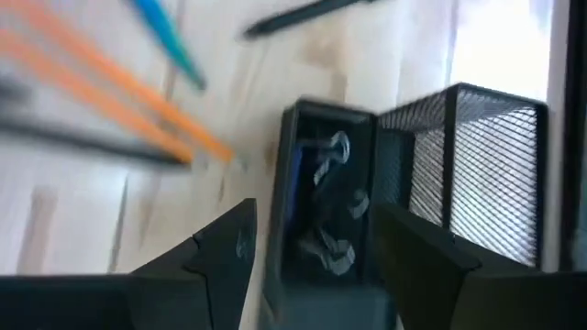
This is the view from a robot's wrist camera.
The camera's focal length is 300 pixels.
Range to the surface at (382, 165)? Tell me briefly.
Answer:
21.1 cm or so.
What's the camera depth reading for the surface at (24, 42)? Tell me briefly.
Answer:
16.5 cm.
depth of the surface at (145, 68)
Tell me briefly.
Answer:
It's 18.3 cm away.
